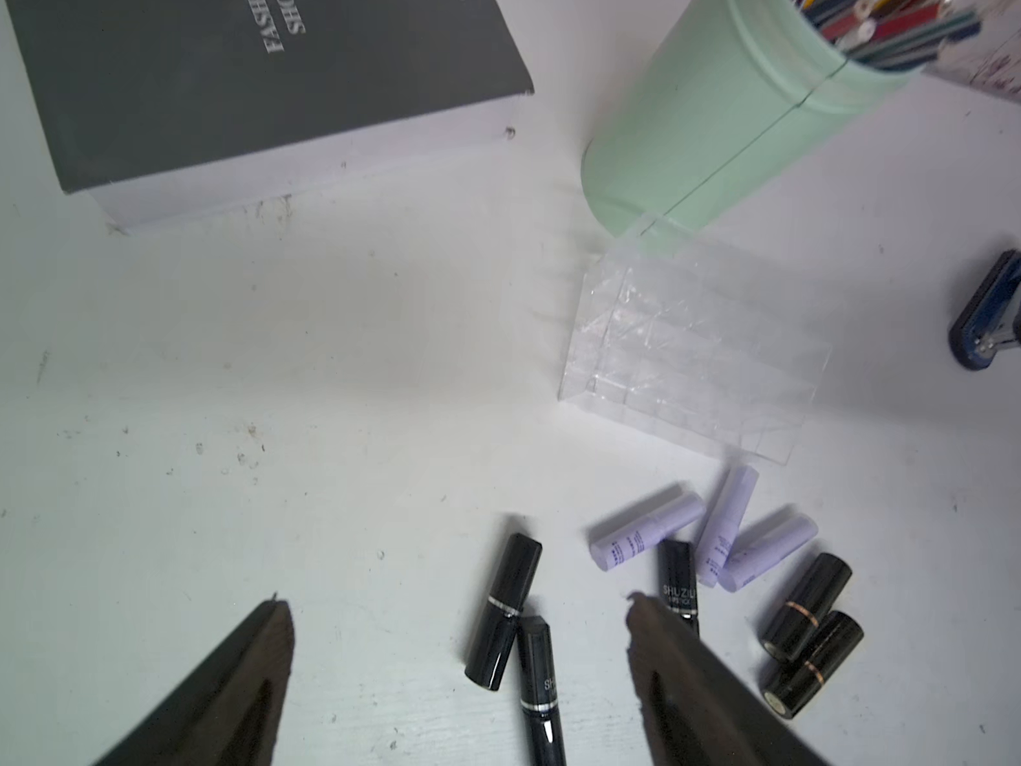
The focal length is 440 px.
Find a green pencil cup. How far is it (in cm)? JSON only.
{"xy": [744, 90], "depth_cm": 20.4}
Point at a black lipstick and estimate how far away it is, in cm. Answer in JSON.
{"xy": [516, 570], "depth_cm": 24.3}
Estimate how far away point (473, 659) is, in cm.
23.2
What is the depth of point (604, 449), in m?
0.290
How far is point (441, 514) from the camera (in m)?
0.257
